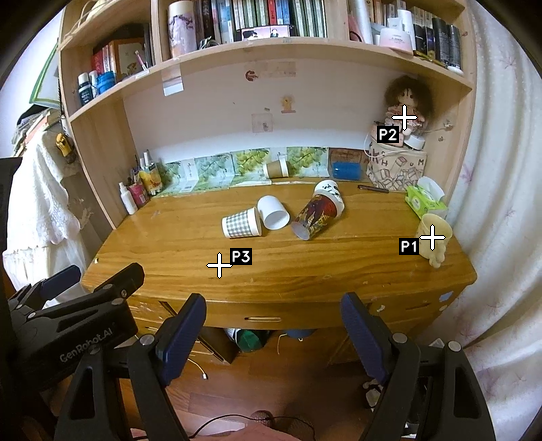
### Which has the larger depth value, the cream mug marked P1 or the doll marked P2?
The doll.

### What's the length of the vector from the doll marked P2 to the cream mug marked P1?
Around 41.1 cm.

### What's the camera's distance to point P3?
Around 46.4 cm.

